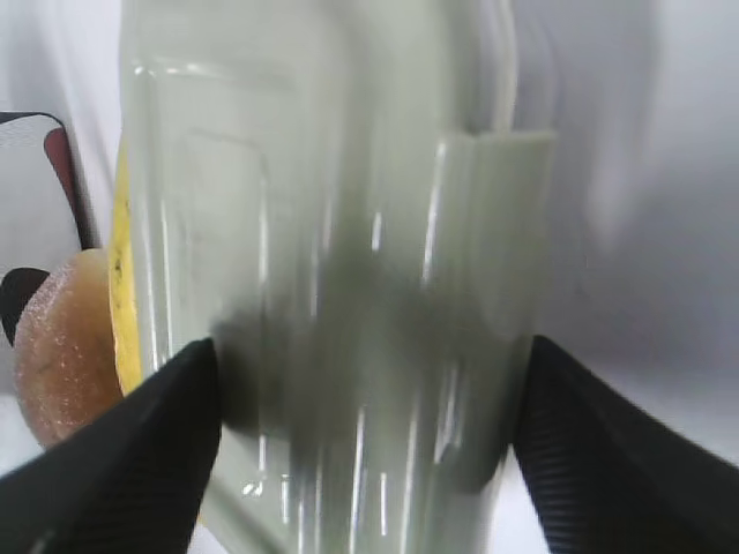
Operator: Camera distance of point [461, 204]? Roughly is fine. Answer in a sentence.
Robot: That's 82mm.
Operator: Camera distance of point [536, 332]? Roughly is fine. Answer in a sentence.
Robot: I'd say 132mm.
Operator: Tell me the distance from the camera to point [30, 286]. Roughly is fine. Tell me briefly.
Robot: Around 308mm.
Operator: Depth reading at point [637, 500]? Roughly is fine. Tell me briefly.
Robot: About 69mm from the camera.
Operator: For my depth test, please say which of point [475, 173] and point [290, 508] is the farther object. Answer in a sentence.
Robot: I think point [290, 508].
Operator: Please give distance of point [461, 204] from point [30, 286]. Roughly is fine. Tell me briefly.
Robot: 302mm
